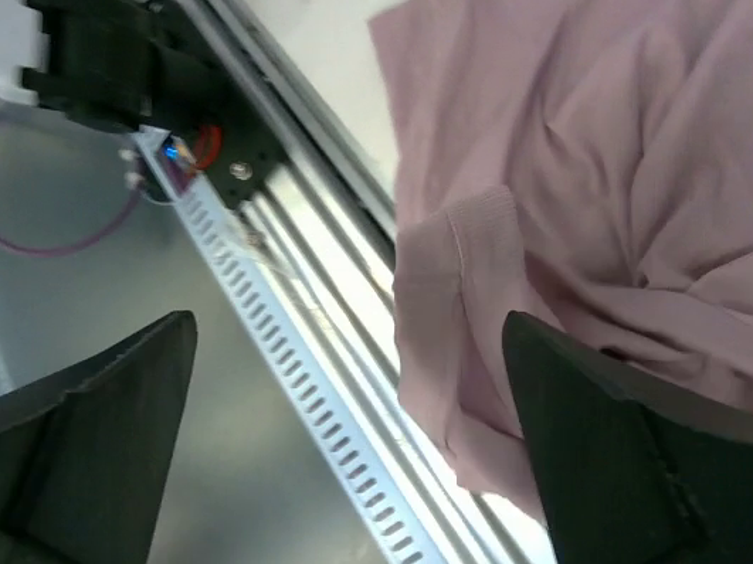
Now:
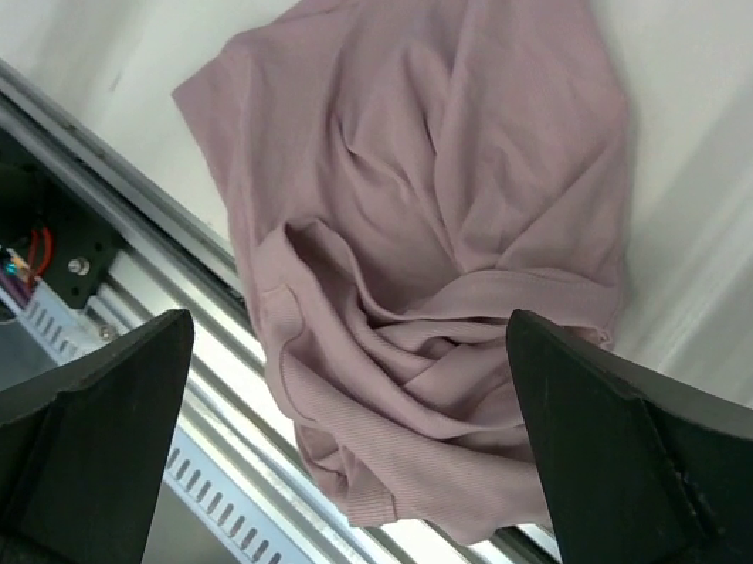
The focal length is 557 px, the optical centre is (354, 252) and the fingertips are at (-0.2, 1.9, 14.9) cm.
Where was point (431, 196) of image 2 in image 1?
[625, 194]
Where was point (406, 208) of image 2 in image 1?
[592, 199]
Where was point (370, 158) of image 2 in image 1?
[568, 138]
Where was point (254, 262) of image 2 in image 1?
[418, 212]
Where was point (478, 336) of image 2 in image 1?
[653, 354]
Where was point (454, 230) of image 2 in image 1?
[643, 237]
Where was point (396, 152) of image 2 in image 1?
[599, 139]
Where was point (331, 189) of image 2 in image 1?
[514, 158]
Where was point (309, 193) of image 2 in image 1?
[494, 159]
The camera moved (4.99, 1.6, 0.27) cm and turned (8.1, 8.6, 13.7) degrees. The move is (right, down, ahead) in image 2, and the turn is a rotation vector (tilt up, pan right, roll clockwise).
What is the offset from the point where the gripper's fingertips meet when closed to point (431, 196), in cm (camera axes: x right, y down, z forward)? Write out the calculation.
Match in image 1: (625, 194)
Lens distortion: small
Corrected for the turn = (625, 194) rotated by (-8.1, -8.6, -13.7) degrees = (516, 225)
Shift in x = 516 - 431 = 85 px
Pixels from centre = 516 - 354 = 162 px
Depth = (focal length * move right - pixels from centre * move ahead) / shift = (557 * 4.99 - 162 * 0.27) / 85 = (2779.43 - 43.74) / 85 = 2735.69 / 85 = 32.2 cm
Right of the camera = (x - centre x) * depth / focal length = (431 - 354) * 32.2 / 557 = 4.5 cm
Down from the camera = (y - centre y) * depth / focal length = (196 - 252) * 32.2 / 557 = -3.2 cm
Offset = (right, down, depth) - fingertips = (4.5, -3.2, 32.2) - (-0.2, 1.9, 14.9) = (4.7, -5.1, 17.3) cm
Between the fingers? no
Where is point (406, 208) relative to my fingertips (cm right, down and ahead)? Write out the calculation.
Match in image 1: (592, 199)
Lens distortion: small
Corrected for the turn = (592, 199) rotated by (-8.1, -8.6, -13.7) degrees = (489, 236)
Shift in x = 489 - 406 = 83 px
Pixels from centre = 489 - 354 = 135 px
Depth = (focal length * move right - pixels from centre * move ahead) / shift = (557 * 4.99 - 135 * 0.27) / 83 = (2779.43 - 36.45) / 83 = 2742.98 / 83 = 33.0 cm
Right of the camera = (x - centre x) * depth / focal length = (406 - 354) * 33.0 / 557 = 3.1 cm
Down from the camera = (y - centre y) * depth / focal length = (208 - 252) * 33.0 / 557 = -2.6 cm
Offset = (right, down, depth) - fingertips = (3.1, -2.6, 33.0) - (-0.2, 1.9, 14.9) = (3.3, -4.5, 18.1) cm
Between the fingers? no
